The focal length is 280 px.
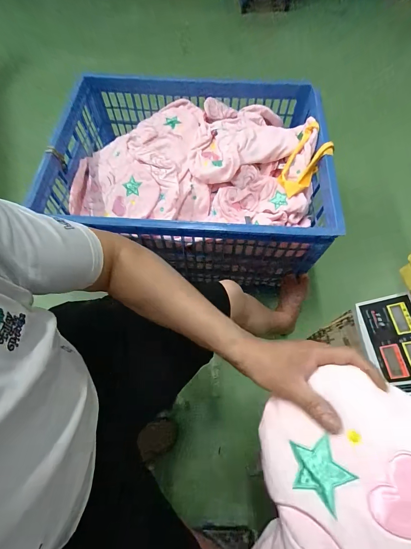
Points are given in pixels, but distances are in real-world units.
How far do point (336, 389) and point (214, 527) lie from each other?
0.747 m

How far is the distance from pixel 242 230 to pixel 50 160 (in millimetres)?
627

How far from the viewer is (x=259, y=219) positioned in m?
0.882

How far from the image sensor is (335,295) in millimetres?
2293

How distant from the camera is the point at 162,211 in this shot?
32.93 inches

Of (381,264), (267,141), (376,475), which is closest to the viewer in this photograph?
(376,475)

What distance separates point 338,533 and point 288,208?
0.756 metres

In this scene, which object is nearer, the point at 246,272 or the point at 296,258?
the point at 296,258

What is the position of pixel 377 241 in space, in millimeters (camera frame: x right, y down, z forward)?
(1375, -262, 2210)

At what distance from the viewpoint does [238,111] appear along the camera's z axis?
39.59 inches

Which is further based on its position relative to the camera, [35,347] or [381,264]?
[381,264]

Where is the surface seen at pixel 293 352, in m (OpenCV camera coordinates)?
(0.103, 0.091, 0.324)

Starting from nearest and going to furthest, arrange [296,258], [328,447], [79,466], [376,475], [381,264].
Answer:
1. [376,475]
2. [328,447]
3. [79,466]
4. [296,258]
5. [381,264]

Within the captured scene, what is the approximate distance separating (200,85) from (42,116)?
2.531 feet

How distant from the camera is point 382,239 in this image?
7.147ft

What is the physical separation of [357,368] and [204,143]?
0.835m

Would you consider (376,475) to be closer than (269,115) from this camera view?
Yes

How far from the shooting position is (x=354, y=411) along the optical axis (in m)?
0.282

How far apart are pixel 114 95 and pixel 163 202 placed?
529 mm

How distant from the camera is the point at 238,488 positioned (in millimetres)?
814

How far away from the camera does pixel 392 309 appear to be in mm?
575

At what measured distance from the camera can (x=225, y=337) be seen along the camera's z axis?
13.45 inches

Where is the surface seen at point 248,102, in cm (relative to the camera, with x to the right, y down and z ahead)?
(16.0, -64.5, 103.4)
